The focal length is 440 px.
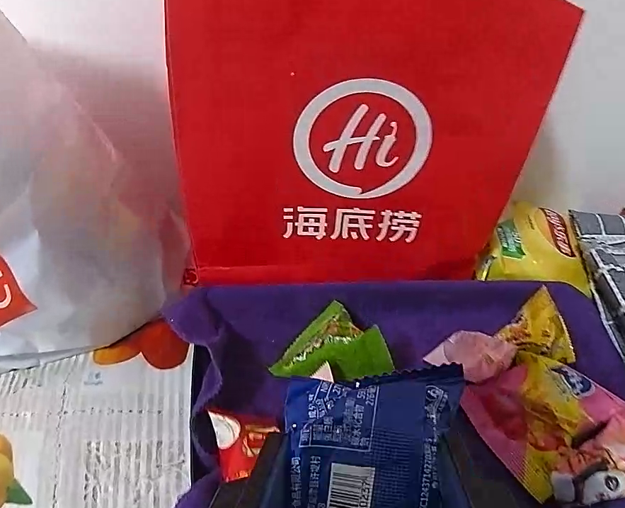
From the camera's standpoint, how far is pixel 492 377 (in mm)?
280

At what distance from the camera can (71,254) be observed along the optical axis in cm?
24.2

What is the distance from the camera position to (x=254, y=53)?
0.215 metres

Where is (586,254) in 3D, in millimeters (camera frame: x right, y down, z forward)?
(255, -9, 352)

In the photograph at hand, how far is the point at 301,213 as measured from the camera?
0.294 meters

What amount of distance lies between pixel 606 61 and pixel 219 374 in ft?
1.484

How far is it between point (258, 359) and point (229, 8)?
235 millimetres

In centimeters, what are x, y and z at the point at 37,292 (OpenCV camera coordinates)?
(-17.8, 1.6, 24.0)

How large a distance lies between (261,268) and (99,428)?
16.8 centimetres

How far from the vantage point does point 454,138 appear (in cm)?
25.9

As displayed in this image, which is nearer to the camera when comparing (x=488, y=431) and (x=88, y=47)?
(x=488, y=431)

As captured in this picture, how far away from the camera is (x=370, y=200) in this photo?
289mm

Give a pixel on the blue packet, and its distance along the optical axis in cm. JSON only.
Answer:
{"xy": [370, 466], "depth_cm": 9.7}

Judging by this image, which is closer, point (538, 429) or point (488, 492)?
point (488, 492)

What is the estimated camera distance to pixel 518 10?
19.6 cm

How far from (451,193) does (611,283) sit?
0.604 feet

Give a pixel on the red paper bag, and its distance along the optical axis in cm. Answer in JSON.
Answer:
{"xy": [356, 126], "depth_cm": 25.2}

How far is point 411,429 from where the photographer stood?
10.1cm

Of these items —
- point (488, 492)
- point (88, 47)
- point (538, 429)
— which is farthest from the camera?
point (88, 47)
